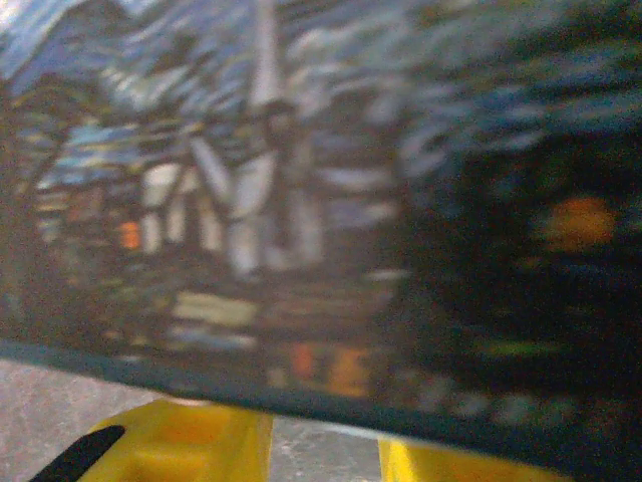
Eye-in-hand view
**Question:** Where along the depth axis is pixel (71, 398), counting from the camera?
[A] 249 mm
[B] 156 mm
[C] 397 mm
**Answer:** B

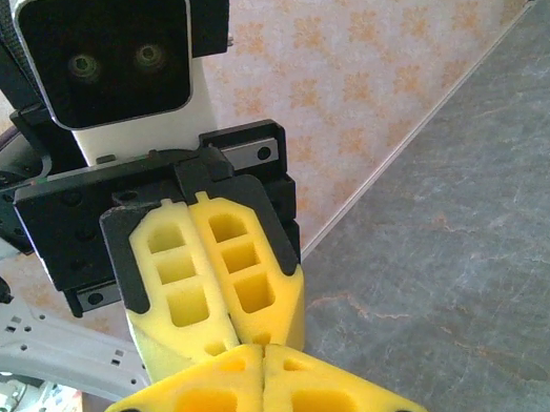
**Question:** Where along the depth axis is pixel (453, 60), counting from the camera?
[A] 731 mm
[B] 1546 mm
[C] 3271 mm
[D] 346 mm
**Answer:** A

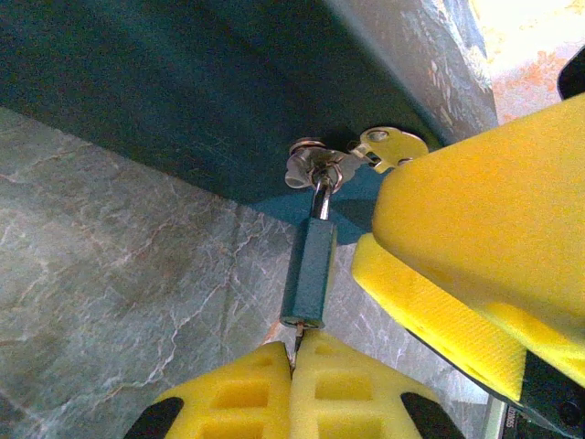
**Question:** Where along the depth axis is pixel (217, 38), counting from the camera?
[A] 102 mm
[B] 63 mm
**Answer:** B

